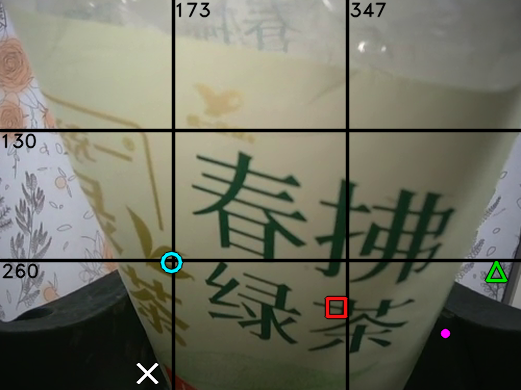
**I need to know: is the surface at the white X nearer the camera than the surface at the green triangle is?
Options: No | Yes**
Yes

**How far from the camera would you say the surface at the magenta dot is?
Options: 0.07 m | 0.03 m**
0.07 m

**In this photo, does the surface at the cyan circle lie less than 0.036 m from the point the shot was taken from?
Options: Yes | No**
No

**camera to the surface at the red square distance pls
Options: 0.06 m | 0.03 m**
0.06 m

